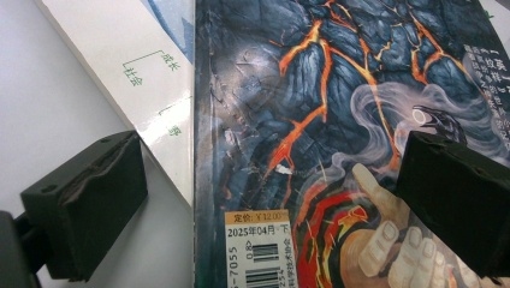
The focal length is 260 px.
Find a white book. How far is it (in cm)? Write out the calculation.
Location: (137, 65)
Edges: (112, 103), (180, 51)
Apparent size = √((180 − 112)² + (103 − 51)²) = 86 px
True size ≈ 3.2 cm
Distance = focal length × true size ÷ apparent size = 260 × 3.2 ÷ 86 = 9.7 cm
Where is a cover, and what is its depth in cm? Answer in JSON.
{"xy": [328, 75], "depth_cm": 10.7}
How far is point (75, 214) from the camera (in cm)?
5.6
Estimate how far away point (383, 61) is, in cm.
12.2
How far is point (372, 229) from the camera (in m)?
0.089
